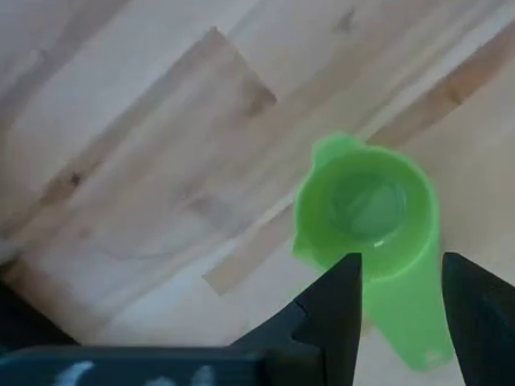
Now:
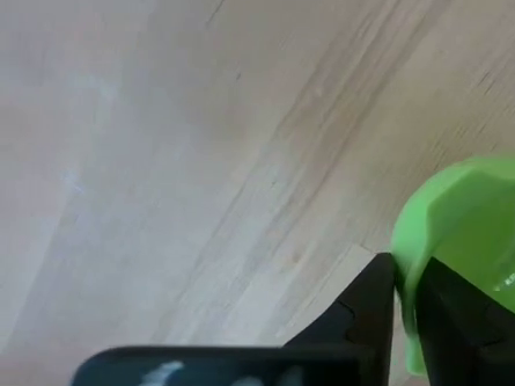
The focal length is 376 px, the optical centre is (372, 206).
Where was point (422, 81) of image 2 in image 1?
out of view
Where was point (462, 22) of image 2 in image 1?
out of view
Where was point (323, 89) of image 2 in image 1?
out of view
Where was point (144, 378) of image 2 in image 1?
on the gripper
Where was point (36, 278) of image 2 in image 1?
out of view
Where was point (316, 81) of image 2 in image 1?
out of view
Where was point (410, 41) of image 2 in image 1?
out of view
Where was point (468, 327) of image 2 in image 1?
on the gripper
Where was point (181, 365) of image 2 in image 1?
on the gripper
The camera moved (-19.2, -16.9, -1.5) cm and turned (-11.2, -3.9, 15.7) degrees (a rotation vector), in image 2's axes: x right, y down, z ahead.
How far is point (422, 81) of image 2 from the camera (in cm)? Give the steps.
In image 1: out of view, so can't triangulate
Depth by eye ≈ 11.9 cm
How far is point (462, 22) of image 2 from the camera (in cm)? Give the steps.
In image 1: out of view, so can't triangulate
Depth by eye ≈ 11.3 cm
